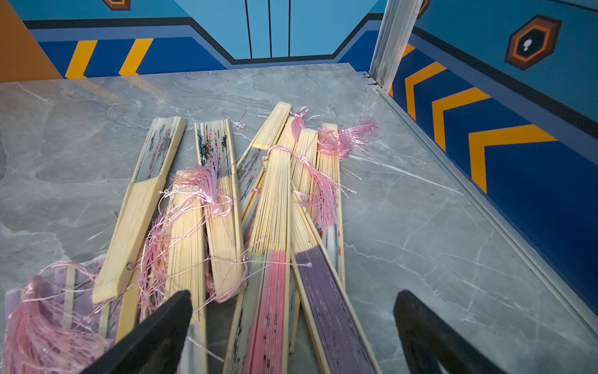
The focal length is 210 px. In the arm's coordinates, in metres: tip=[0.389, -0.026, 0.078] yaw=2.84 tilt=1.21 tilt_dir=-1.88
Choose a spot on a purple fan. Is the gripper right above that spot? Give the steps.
Purple fan: pixel (330, 304)
Spot straight below the gripper: (292, 330)
Offset right in the image ≈ 0.025 m
Offset up in the image ≈ 0.012 m
Image right, in the arm's axes = (cos(yaw), sin(yaw)) = (cos(2.84), sin(2.84)) = (-0.955, 0.297)
Image up, in the arm's axes = (-sin(yaw), cos(yaw)) = (-0.297, -0.955)
Move = offset right × image right + offset up × image up = 0.025 × (-0.955, 0.297) + 0.012 × (-0.297, -0.955) = (-0.027, -0.004) m
Target = tip + move = (0.389, -0.026) + (-0.027, -0.004) = (0.362, -0.030) m
Length of the move = √((-0.027)² + (-0.004)²) = 0.027 m
Lined up (within 0.02 m)? 0.027 ≥ 0.02, so no
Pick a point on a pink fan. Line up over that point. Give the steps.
Pink fan: pixel (268, 307)
Spot straight below the gripper: (292, 330)
Offset right in the image ≈ -0.015 m
Offset up in the image ≈ 0.008 m
Image right, in the arm's axes = (cos(yaw), sin(yaw)) = (cos(2.84), sin(2.84)) = (-0.955, 0.297)
Image up, in the arm's axes = (-sin(yaw), cos(yaw)) = (-0.297, -0.955)
Move = offset right × image right + offset up × image up = -0.015 × (-0.955, 0.297) + 0.008 × (-0.297, -0.955) = (0.012, -0.012) m
Target = tip + move = (0.389, -0.026) + (0.012, -0.012) = (0.401, -0.038) m
Length of the move = √(0.012² + (-0.012)²) = 0.017 m
Lined up before the move (within 0.02 m)? 0.017 < 0.02, so yes
